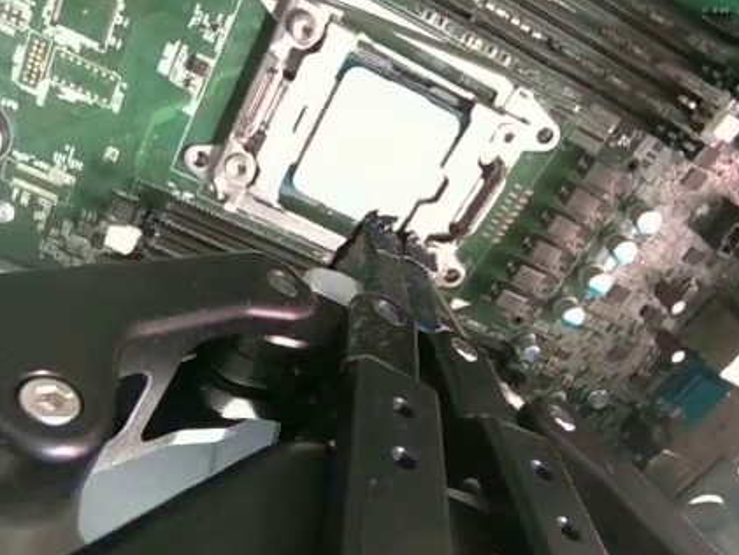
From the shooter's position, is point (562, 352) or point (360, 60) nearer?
point (360, 60)

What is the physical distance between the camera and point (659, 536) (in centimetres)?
9.8

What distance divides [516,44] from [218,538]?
0.179 metres

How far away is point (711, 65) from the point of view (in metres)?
0.212

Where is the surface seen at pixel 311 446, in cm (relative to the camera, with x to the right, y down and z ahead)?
(-0.7, 2.1, 8.6)

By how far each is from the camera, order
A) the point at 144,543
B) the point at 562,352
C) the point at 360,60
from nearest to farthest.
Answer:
the point at 144,543
the point at 360,60
the point at 562,352

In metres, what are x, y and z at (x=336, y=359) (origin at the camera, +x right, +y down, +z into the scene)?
(-0.005, 0.013, 0.109)

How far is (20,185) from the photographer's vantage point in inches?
8.69

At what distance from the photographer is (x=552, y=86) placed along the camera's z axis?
0.217m

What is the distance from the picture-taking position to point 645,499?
0.105 m

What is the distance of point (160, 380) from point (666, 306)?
0.207 metres

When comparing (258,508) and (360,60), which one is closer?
(258,508)

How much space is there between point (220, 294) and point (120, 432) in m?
0.024

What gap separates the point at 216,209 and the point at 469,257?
3.44 inches

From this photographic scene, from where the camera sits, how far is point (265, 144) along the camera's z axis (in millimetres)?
213

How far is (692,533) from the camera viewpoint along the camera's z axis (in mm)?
102

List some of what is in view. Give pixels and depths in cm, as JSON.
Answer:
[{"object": "green circuit board", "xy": [41, 43], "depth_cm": 20.0}, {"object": "cpu cover", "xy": [485, 190], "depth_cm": 22.6}]

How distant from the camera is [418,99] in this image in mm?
208
